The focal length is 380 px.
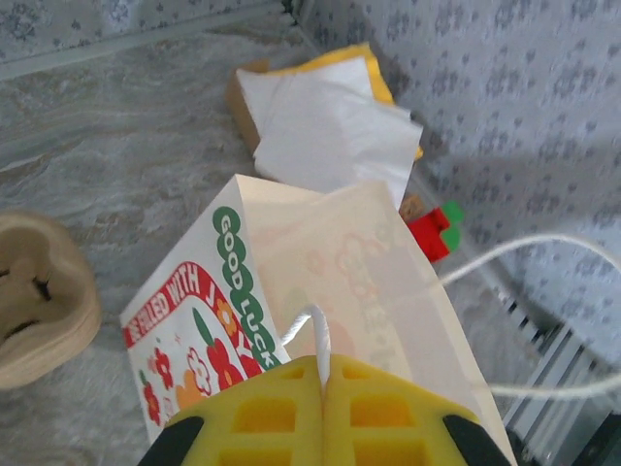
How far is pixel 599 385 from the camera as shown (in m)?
0.591

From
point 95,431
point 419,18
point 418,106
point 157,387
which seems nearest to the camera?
point 157,387

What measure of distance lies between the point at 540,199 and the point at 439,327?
42.9cm

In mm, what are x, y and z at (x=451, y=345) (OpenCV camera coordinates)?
(81, 66, 226)

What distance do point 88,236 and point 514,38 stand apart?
1.852ft

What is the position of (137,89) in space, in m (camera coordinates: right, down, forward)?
(-0.234, -0.189, 0.497)

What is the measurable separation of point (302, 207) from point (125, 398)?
0.978 ft

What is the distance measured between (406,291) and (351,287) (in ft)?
0.116

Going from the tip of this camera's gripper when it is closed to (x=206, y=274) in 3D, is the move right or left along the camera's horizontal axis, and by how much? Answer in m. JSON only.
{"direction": "left", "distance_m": 0.059}

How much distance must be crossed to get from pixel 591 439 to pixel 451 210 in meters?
0.389

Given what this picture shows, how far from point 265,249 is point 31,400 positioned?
31.2cm

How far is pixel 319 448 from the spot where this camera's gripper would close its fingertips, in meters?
0.038

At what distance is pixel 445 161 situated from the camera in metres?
0.645

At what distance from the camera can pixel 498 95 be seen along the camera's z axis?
0.528m

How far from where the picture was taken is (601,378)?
605mm

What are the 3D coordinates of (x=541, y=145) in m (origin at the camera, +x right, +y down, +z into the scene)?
(0.311, -0.121, 0.517)

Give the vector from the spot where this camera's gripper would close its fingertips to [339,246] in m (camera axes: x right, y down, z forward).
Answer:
(0.013, -0.028, 0.133)

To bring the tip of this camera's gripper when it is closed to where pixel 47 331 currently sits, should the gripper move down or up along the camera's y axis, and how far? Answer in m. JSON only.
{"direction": "down", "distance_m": 0.031}

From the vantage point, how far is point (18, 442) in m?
0.331

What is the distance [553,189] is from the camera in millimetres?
535

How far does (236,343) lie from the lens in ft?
0.604

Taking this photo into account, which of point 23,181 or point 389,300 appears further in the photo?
point 23,181

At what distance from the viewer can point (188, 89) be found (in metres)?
0.524

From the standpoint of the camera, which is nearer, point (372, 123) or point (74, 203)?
point (74, 203)

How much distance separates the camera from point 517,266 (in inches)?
25.18

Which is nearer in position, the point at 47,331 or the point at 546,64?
the point at 47,331

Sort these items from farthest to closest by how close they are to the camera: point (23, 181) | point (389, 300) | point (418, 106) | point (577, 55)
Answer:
point (418, 106)
point (577, 55)
point (23, 181)
point (389, 300)
